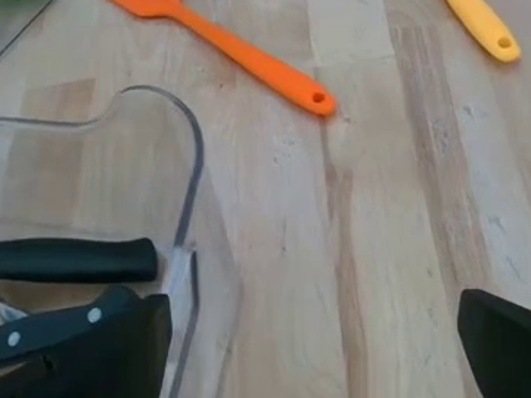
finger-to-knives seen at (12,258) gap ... 0.167 m.
